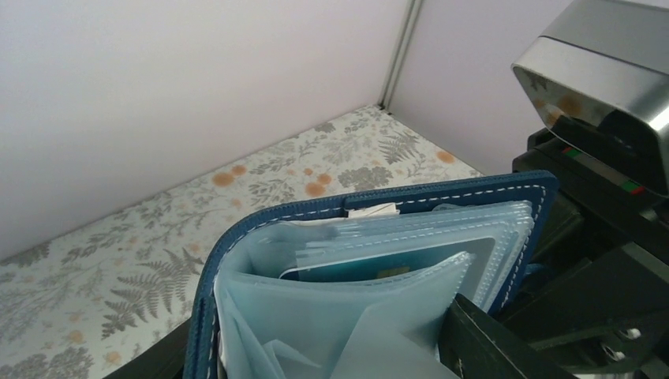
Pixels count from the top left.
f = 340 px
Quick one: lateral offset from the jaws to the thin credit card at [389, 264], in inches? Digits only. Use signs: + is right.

0.4

